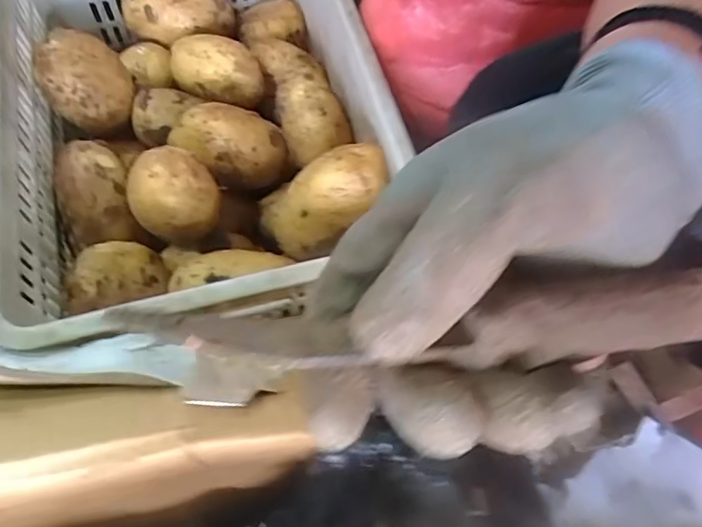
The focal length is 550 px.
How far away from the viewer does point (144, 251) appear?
530 mm

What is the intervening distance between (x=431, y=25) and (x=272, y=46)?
0.875ft

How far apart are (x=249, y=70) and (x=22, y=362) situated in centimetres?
41.3

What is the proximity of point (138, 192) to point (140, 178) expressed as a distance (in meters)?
0.01

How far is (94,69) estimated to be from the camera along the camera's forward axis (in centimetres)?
60.6

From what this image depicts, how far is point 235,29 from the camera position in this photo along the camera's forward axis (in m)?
0.74

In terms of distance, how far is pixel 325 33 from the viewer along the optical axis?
66.1 cm

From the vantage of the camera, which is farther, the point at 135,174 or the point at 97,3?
the point at 97,3

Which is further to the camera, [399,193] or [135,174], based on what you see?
[135,174]

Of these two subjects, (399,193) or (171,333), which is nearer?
(399,193)

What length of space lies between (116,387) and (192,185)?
0.22 m

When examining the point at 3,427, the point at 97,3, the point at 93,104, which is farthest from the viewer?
the point at 97,3

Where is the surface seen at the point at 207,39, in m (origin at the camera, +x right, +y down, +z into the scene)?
(-0.170, -0.264, 0.649)

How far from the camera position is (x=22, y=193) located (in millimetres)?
504

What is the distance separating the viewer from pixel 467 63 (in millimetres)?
542

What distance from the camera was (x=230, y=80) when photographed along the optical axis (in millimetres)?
651

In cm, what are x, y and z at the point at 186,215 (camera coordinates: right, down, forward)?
(-14.8, -4.4, 49.5)

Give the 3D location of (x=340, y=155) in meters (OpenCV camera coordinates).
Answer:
(-0.009, -0.096, 0.489)

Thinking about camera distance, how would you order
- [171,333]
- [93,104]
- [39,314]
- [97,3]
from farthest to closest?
[97,3] → [93,104] → [39,314] → [171,333]

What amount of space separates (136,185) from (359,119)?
0.24 meters

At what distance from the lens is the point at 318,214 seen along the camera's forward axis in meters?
0.49

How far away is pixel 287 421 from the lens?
12.30 inches

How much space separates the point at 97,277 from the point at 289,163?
0.768 feet
